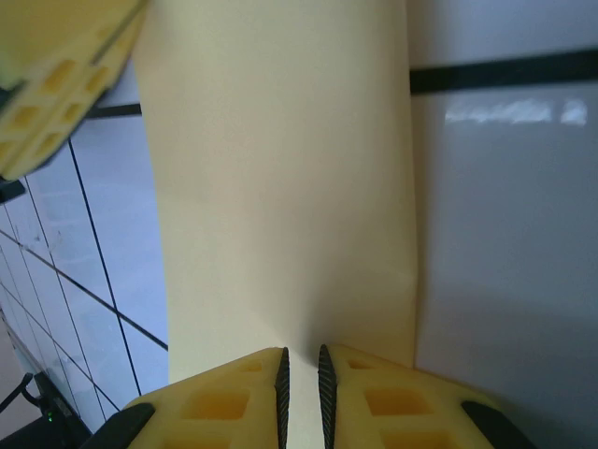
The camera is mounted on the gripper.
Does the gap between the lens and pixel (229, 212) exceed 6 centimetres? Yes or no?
Yes.
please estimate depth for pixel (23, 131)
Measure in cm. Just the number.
8.3
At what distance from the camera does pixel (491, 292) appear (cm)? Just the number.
6.1
